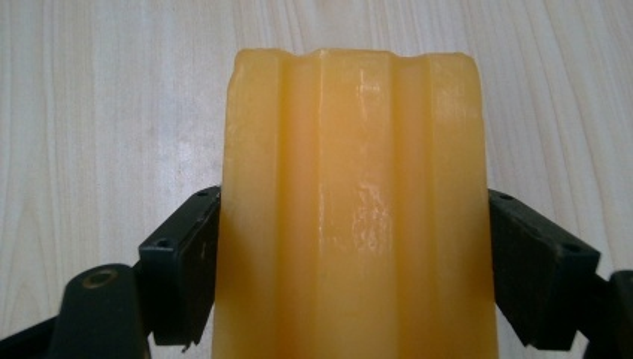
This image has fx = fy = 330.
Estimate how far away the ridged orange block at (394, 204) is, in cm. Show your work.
Physical span ≈ 6.6 cm
Edges: (223, 204), (487, 204)
Span in the image = 487 − 223 = 264 px
Depth = focal length × physical span / span in the image = 330 × 6.6 / 264 = 8.2 cm
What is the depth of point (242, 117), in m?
0.084
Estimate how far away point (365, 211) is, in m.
0.078
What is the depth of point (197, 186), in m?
0.175
